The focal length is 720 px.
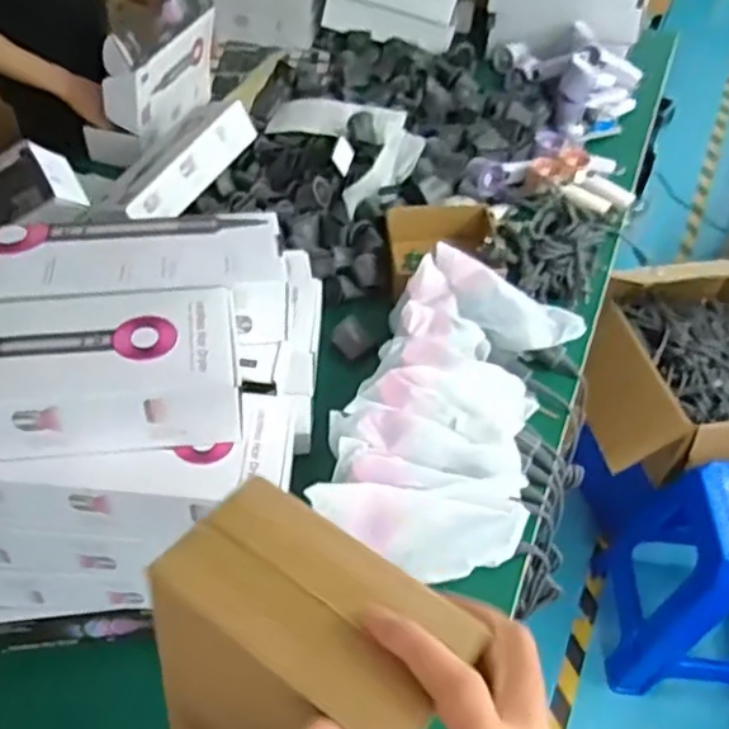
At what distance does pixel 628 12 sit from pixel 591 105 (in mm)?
252

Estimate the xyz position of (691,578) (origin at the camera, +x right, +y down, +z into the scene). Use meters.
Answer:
(0.677, 0.459, 1.544)

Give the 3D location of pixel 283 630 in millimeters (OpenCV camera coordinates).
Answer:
(-37, 121, 308)

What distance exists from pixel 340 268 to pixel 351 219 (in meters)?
0.121

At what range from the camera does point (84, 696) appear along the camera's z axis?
1.010m

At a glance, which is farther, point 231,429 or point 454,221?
point 454,221

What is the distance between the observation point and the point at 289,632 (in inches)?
12.13

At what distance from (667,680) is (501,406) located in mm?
1033

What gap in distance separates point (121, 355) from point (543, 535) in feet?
2.333

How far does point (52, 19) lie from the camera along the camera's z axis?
5.507 feet

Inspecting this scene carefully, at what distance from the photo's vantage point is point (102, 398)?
0.653 m

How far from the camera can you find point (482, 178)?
5.416 ft

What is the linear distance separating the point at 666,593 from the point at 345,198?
108.4cm

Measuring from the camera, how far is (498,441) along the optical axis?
41.77 inches

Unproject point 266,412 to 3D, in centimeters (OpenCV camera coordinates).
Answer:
(-10.4, 5.2, 73.9)

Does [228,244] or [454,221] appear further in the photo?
[454,221]

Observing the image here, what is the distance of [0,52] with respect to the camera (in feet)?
5.178

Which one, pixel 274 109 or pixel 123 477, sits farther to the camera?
pixel 274 109

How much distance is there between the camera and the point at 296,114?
174.1cm

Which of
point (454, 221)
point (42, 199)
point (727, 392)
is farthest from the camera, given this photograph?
point (727, 392)

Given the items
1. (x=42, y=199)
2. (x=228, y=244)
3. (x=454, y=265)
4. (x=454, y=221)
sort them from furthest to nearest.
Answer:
(x=454, y=221)
(x=454, y=265)
(x=42, y=199)
(x=228, y=244)

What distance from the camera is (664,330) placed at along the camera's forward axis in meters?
1.915

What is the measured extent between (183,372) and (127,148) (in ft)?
4.051
